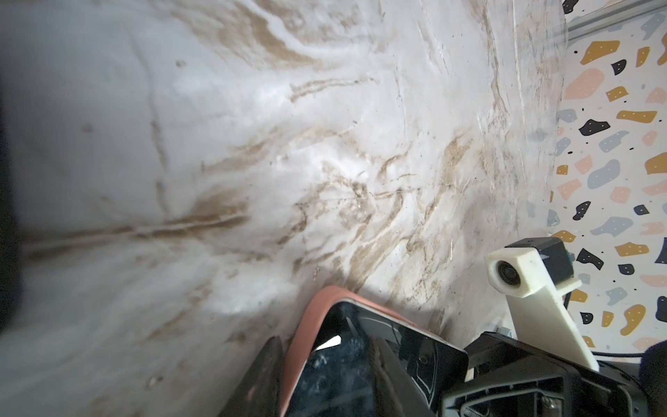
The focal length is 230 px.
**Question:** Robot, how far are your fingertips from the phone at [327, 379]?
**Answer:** The phone at [327, 379] lies roughly 15 mm from the fingertips.

